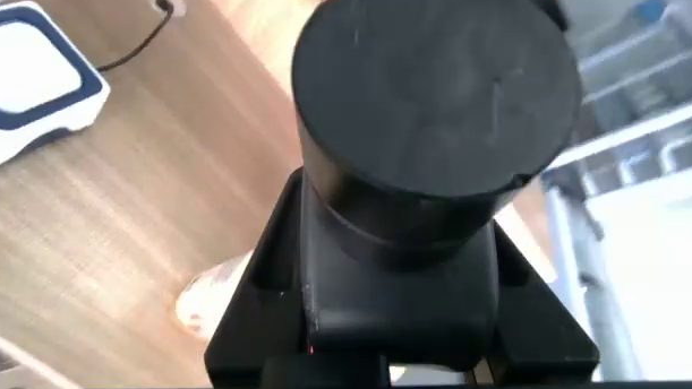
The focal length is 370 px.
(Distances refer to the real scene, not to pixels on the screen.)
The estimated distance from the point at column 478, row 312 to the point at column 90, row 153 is 41.7 centimeters.
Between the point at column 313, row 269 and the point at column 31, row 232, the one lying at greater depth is the point at column 31, row 232.
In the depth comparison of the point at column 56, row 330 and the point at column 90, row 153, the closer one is the point at column 56, row 330.
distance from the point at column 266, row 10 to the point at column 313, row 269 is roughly 56.4 centimeters
